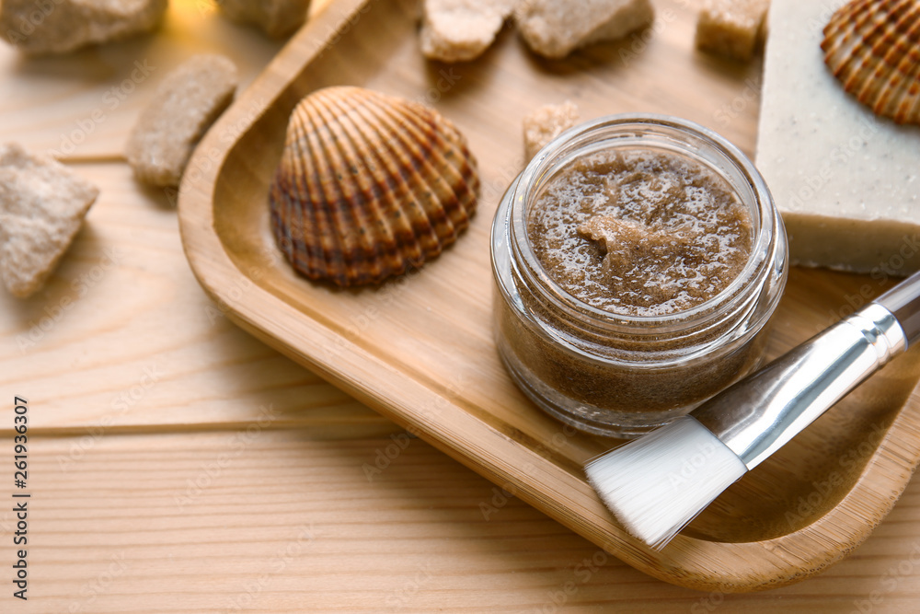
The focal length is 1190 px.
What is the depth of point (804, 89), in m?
0.262
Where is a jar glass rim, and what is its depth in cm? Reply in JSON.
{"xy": [638, 122], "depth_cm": 23.9}
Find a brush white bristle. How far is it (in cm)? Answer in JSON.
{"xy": [664, 479], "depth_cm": 22.2}
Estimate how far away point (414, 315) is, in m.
0.268
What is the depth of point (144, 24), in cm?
30.4
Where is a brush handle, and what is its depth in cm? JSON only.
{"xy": [811, 377], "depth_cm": 23.1}
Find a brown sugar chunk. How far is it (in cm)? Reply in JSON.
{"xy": [179, 118], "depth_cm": 28.8}
